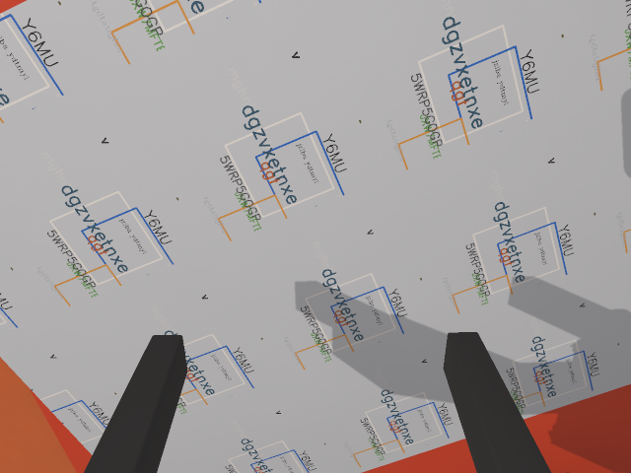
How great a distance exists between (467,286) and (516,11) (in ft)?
0.29

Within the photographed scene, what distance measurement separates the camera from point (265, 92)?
0.15 m

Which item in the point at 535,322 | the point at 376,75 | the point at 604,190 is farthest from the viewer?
the point at 535,322

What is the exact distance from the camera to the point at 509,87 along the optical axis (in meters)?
0.16

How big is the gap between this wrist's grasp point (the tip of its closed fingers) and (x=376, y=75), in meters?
0.08

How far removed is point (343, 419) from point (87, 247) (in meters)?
0.12

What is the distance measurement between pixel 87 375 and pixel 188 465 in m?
0.06

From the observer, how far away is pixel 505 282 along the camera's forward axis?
0.19 meters

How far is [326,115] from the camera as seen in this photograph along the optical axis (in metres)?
0.16

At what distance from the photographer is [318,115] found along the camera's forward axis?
158mm

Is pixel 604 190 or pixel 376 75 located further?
pixel 604 190

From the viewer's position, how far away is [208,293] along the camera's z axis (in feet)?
0.61

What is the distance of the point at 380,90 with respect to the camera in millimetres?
156

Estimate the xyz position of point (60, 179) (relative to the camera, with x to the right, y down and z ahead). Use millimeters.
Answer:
(-77, -17, 163)

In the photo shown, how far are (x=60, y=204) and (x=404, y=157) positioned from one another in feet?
0.35

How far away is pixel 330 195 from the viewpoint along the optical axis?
0.17 m

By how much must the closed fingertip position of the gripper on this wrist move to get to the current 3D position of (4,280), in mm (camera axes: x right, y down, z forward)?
(-102, -14, 47)

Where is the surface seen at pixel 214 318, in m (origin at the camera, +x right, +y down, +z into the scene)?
(-0.036, 0.029, 0.190)

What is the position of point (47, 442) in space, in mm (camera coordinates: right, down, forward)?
(-108, 83, 217)

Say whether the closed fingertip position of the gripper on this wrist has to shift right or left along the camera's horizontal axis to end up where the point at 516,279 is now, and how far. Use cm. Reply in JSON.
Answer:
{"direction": "right", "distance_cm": 7.1}

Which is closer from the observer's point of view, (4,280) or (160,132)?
(160,132)

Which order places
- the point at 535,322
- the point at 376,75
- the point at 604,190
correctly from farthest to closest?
the point at 535,322 → the point at 604,190 → the point at 376,75

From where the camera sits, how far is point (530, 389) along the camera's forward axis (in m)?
0.22

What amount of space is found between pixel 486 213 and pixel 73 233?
133mm

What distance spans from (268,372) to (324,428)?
37 mm
